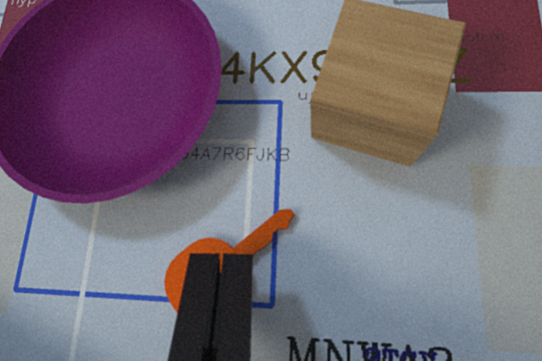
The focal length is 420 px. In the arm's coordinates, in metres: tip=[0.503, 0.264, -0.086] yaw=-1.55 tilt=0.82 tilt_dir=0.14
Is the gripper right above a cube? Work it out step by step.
Cube: at (385, 80)
Going straight down, the gripper lands at: (229, 280)
Gap right in the image ≈ 0.051 m
Gap up in the image ≈ 0.056 m
Image right, in the arm's axes = (cos(yaw), sin(yaw)) = (cos(-1.55), sin(-1.55)) = (0.021, -1.000)
Image up, in the arm's axes = (-sin(yaw), cos(yaw)) = (1.000, 0.021)
Move = gap right × image right + gap up × image up = 0.051 × (0.021, -1.000) + 0.056 × (1.000, 0.021) = (0.057, -0.050) m
New position = tip + move = (0.503, 0.264) + (0.057, -0.050) = (0.560, 0.214) m
Distance to move = √(0.057² + (-0.050)²) = 0.076 m
Lined up (within 0.02 m)? 0.076 ≥ 0.02, so no
